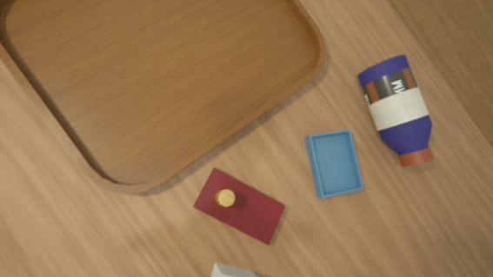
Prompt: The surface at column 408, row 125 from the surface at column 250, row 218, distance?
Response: Approximately 0.182 meters.

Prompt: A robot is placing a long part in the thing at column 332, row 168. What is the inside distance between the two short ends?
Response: Approximately 0.061 meters.

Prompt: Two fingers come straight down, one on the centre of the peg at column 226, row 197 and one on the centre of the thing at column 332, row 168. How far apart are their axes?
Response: Approximately 0.127 meters.

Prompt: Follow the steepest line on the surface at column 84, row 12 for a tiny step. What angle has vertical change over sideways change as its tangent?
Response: Approximately 0 deg.

